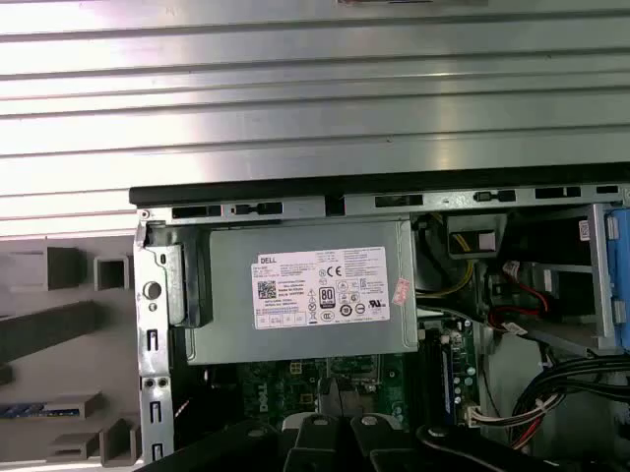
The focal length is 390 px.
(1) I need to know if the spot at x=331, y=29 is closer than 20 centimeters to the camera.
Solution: nope
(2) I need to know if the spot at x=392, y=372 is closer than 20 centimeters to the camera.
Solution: nope
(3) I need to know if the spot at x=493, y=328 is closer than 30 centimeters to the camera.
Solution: nope
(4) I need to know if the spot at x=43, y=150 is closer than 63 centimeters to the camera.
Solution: yep
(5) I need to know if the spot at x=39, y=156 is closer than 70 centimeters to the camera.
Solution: yep
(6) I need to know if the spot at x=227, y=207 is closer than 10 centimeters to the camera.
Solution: nope
